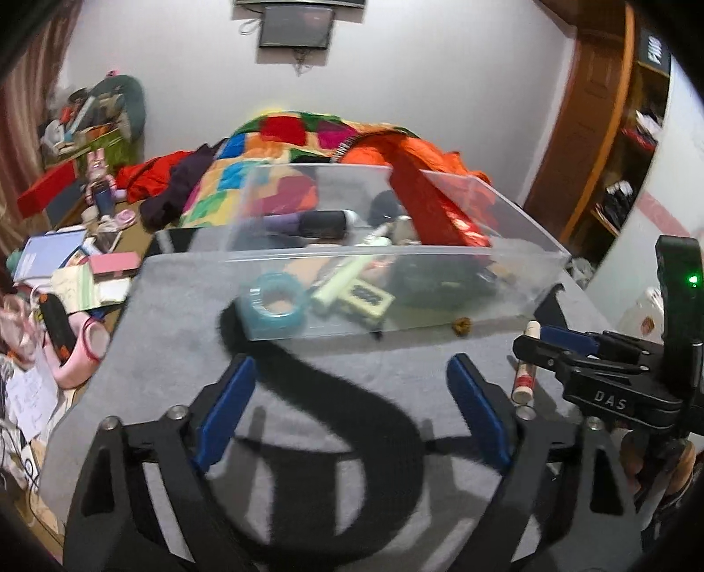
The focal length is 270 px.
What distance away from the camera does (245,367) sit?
0.326 feet

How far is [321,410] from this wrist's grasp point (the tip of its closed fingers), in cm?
4.1

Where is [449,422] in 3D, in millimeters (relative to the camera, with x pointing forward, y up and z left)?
(141, -83, -59)

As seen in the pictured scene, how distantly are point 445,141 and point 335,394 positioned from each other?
2030 millimetres

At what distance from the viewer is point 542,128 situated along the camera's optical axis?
161.1 centimetres

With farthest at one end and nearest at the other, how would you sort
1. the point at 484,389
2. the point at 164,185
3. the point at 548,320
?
the point at 164,185, the point at 548,320, the point at 484,389

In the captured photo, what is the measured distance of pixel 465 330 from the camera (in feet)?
0.644

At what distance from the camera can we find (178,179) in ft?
2.243

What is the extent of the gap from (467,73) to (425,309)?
197.9 cm

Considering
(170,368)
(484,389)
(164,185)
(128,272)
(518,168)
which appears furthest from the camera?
(518,168)

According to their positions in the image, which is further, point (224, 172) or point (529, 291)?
point (224, 172)

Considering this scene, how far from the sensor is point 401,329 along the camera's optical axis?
0.195m

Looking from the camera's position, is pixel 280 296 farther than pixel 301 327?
No

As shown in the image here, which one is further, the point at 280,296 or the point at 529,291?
the point at 529,291

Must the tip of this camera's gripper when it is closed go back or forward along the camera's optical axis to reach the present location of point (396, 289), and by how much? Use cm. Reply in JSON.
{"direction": "forward", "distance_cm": 3.2}

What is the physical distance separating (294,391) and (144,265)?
186 mm

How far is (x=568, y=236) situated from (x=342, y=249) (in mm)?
1506

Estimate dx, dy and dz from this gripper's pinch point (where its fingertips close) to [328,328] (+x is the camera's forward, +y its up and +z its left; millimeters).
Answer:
(46, 6, 16)

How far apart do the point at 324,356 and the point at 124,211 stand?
1007 mm

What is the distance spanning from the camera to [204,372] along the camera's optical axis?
145mm

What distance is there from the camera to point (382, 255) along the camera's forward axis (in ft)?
0.460

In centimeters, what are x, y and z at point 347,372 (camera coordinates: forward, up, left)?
(16.2, -5.5, 0.3)

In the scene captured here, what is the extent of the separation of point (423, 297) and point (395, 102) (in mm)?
1757

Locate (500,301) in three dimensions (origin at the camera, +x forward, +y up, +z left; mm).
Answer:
(199, -14, -122)

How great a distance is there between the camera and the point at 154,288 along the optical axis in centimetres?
18.7

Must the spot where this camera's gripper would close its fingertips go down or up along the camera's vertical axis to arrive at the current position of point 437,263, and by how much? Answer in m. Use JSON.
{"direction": "up", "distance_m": 0.047}

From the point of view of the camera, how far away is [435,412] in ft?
0.480
